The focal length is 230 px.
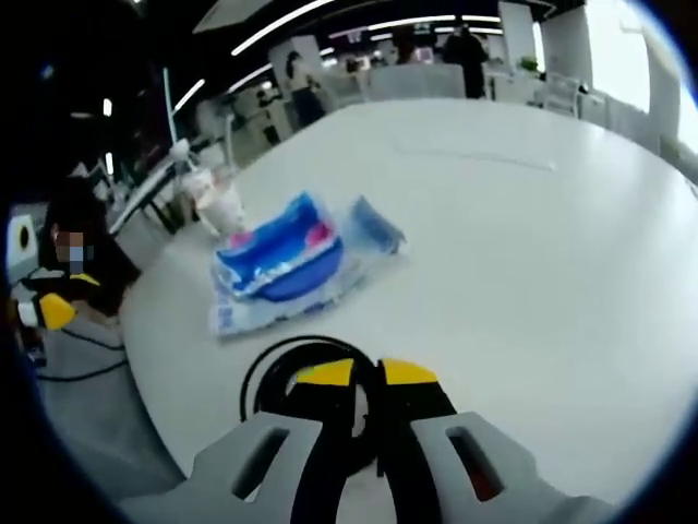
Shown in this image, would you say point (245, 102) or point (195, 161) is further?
point (245, 102)

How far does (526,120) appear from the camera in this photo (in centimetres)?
44.5

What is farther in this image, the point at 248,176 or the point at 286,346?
the point at 248,176

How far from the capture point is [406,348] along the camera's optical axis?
0.16 meters

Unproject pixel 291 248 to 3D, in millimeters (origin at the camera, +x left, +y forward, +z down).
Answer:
(72, 240, -8)

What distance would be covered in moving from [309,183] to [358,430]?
36.7cm

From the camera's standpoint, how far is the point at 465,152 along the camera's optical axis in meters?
0.35

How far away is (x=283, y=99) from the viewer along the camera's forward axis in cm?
317.2

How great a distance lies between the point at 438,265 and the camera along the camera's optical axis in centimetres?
20.1

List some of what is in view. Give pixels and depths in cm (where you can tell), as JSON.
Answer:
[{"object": "cable", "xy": [278, 369]}, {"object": "packet", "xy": [289, 265], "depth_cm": 22.4}]

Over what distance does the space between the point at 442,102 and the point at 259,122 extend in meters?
4.29

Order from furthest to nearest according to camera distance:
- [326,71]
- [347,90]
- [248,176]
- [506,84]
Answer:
[326,71]
[347,90]
[506,84]
[248,176]

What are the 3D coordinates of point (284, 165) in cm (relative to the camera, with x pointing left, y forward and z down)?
(17.8, 50.0, -21.6)

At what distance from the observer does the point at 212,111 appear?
129.90 inches

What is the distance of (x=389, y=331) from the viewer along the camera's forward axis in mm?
171

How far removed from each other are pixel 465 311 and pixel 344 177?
288 mm

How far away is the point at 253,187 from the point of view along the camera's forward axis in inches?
18.00

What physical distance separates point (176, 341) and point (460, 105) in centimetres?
94.0
